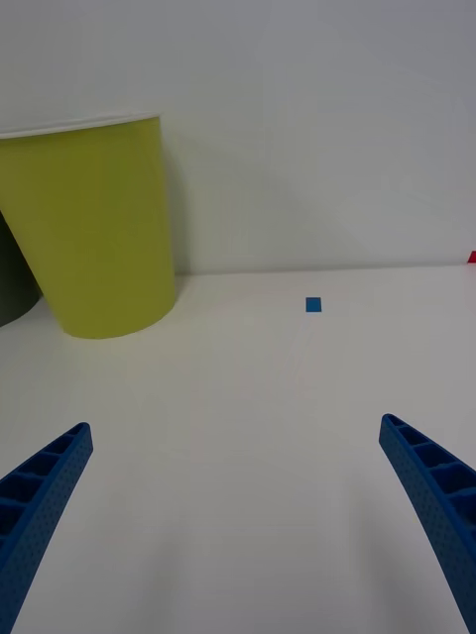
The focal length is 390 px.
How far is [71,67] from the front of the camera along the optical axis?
471 mm

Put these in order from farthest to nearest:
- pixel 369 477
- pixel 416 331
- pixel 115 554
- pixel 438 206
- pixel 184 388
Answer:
pixel 438 206 → pixel 416 331 → pixel 184 388 → pixel 369 477 → pixel 115 554

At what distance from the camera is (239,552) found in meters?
0.242

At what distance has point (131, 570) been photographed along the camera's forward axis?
0.238 metres

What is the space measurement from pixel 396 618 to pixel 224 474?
13.5 centimetres

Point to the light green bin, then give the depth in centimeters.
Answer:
(98, 233), 39.3 centimeters

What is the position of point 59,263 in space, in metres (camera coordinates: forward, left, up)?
(0.409, 0.183, 0.060)

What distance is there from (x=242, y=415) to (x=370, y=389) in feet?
0.393

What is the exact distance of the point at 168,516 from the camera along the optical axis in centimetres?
26.6

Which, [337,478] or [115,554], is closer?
[115,554]

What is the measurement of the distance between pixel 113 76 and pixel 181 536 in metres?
0.502

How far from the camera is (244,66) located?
0.448m

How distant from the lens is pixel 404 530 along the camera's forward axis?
0.245 m

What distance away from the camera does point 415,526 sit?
0.246 m

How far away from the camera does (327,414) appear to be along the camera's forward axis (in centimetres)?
33.5

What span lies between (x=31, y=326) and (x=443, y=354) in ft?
1.619

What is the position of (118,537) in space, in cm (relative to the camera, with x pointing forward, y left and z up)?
(25.7, 7.7, -14.5)

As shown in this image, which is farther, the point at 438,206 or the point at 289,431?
the point at 438,206
